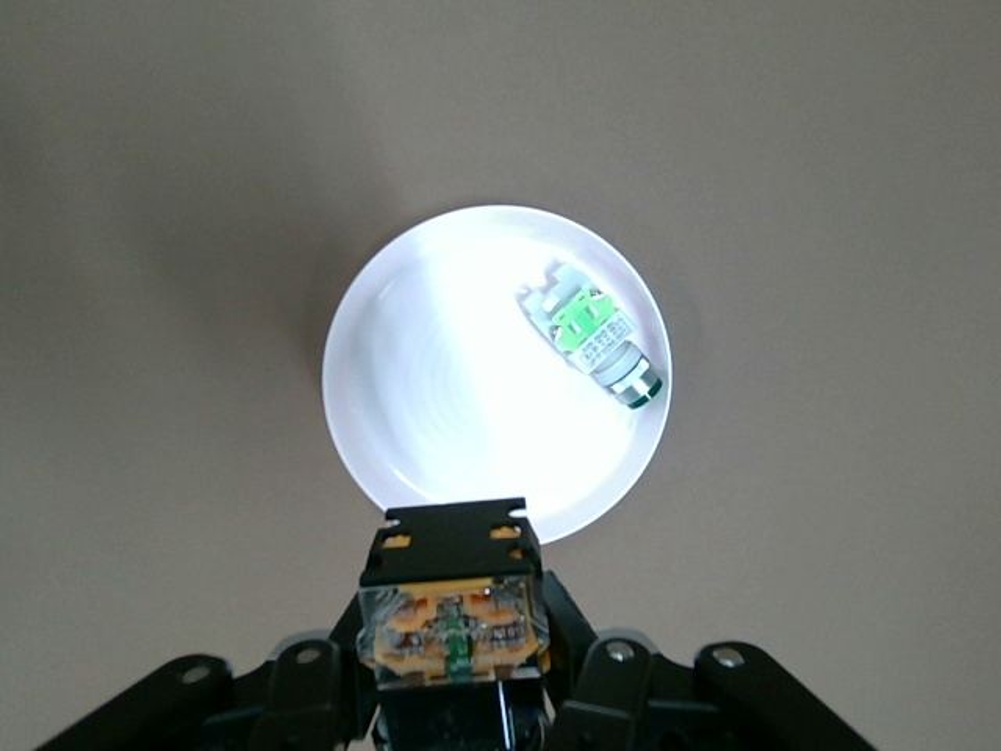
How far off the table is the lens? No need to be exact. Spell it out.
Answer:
Three hundred twenty-eight millimetres.
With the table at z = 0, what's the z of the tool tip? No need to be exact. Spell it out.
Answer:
One hundred seventy-five millimetres.
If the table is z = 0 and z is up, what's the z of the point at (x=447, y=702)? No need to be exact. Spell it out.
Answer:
Two hundred twenty-five millimetres.
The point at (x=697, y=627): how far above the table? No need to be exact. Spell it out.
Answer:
Zero millimetres.
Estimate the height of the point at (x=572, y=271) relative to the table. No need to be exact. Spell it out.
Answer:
Sixteen millimetres.
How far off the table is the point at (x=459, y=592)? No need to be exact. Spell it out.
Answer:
Two hundred twenty-one millimetres.
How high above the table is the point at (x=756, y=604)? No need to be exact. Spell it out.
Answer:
Zero millimetres.
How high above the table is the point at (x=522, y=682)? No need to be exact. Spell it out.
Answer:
Two hundred twenty-five millimetres.
